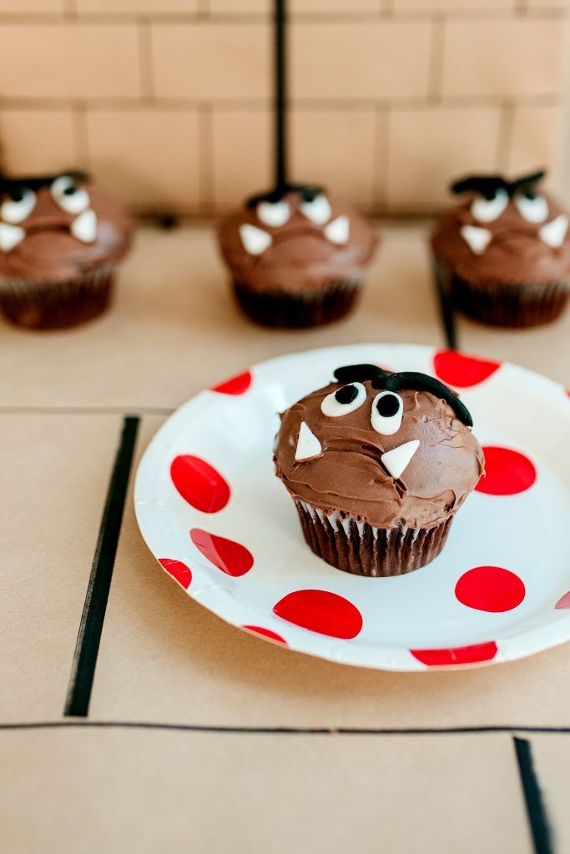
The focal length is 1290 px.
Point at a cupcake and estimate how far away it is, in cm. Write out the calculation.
Location: (378, 467)
Edge pixels: (367, 575), (386, 371)
Apparent size = √((386 - 367)² + (575 - 371)²) = 205 px
Real size ≈ 6.8 cm
Distance from the camera = focal length × real size / apparent size = 1290 × 6.8 / 205 = 42.8 cm
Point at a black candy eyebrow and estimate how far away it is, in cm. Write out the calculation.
Location: (404, 384)
Edge pixels: (337, 368), (467, 409)
Apparent size = √((467 - 337)² + (409 - 368)²) = 136 px
Real size ≈ 4.7 cm
Distance from the camera = focal length × real size / apparent size = 1290 × 4.7 / 136 = 44.6 cm
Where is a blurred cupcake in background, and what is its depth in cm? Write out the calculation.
Location: (296, 256)
Edge pixels: (219, 248), (368, 263)
Apparent size = √((368 - 219)² + (263 - 248)²) = 150 px
Real size ≈ 6.6 cm
Distance from the camera = focal length × real size / apparent size = 1290 × 6.6 / 150 = 56.8 cm
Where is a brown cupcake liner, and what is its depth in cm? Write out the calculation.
Location: (370, 542)
Edge pixels: (304, 532), (438, 553)
Apparent size = √((438 - 304)² + (553 - 532)²) = 136 px
Real size ≈ 4.7 cm
Distance from the camera = focal length × real size / apparent size = 1290 × 4.7 / 136 = 44.6 cm
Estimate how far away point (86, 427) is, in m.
0.527
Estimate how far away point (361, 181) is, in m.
0.694
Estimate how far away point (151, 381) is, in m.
0.563
